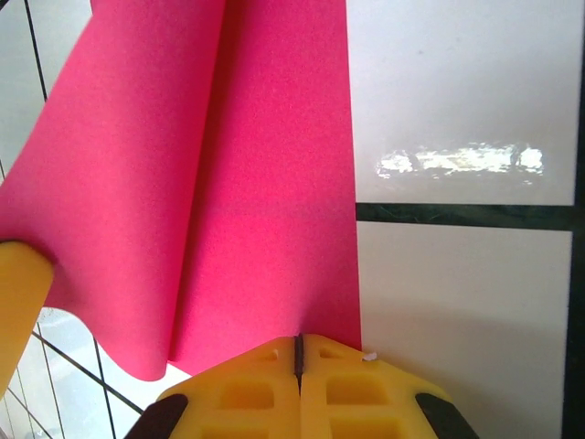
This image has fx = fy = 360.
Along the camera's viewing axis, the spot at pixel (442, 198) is 0.066 m out.
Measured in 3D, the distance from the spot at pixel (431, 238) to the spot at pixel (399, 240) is 0.006 m.
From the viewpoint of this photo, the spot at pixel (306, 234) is 0.087 m away.
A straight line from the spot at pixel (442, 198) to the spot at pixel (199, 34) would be 0.064 m long.
